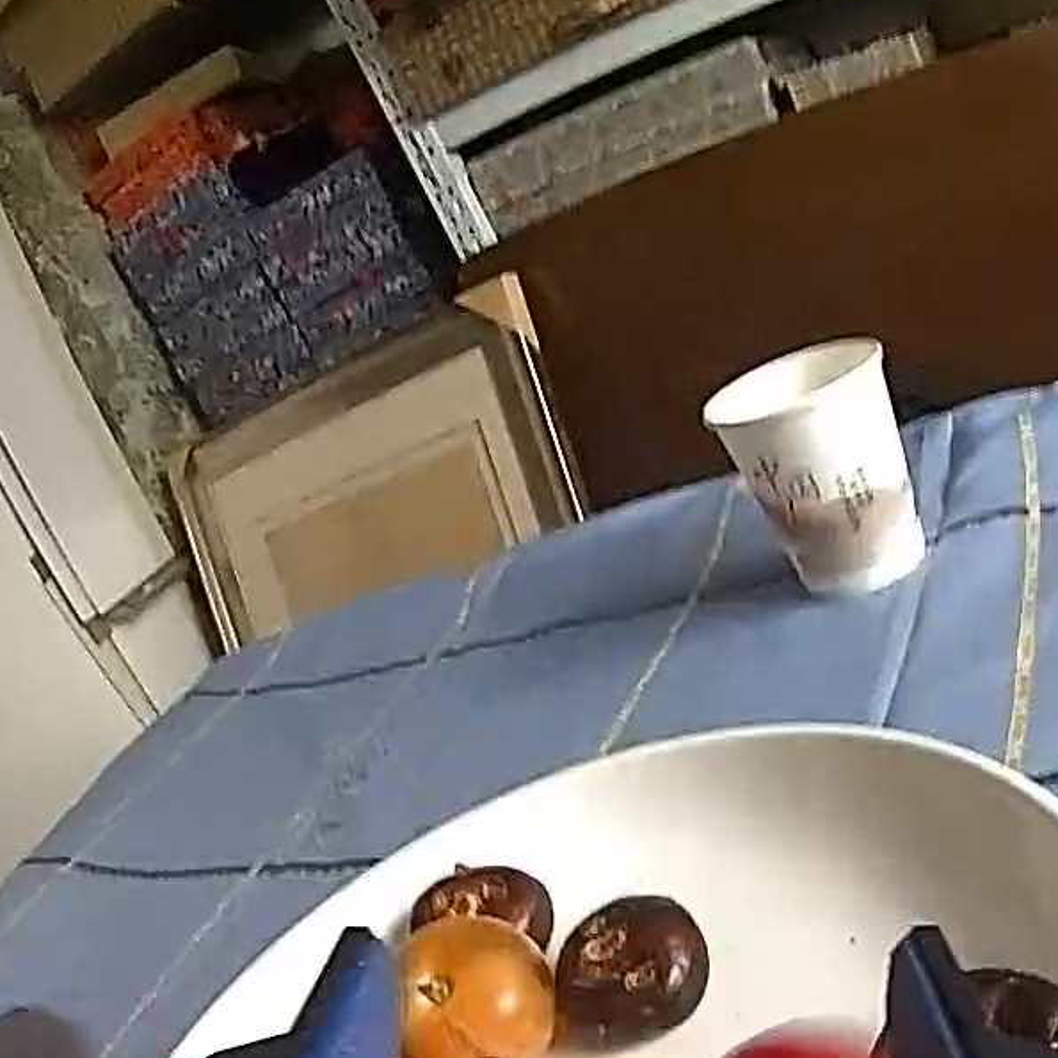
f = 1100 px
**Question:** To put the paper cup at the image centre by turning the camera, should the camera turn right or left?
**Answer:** right

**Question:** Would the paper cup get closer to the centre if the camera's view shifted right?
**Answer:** yes

